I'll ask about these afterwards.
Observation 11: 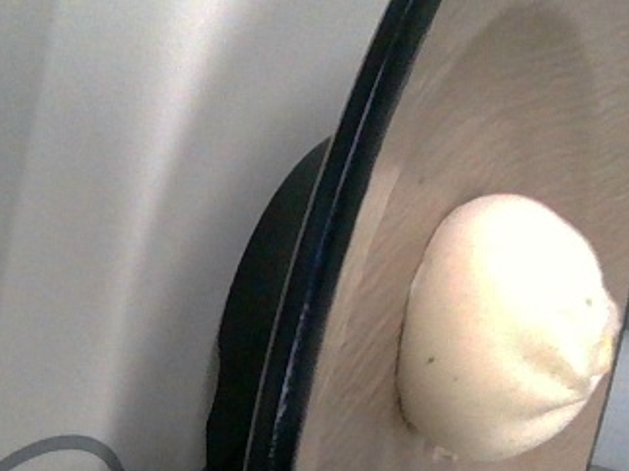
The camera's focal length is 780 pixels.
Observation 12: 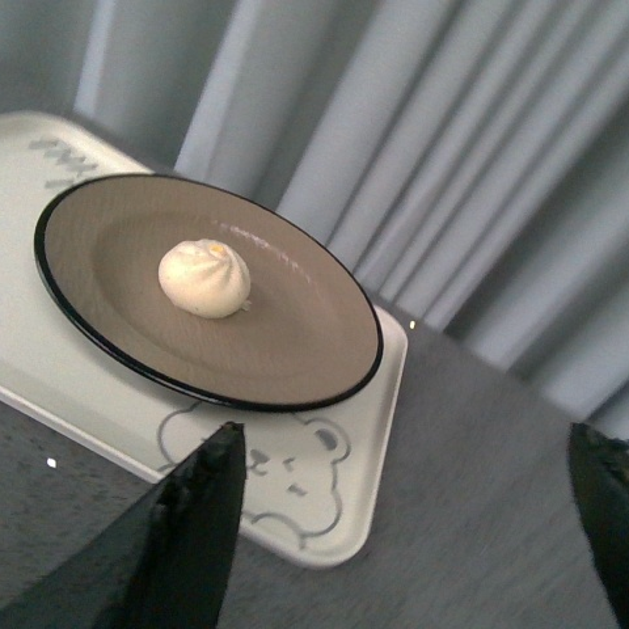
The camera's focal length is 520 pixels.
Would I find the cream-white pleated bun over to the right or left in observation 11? Right.
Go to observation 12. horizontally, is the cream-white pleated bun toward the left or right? Left.
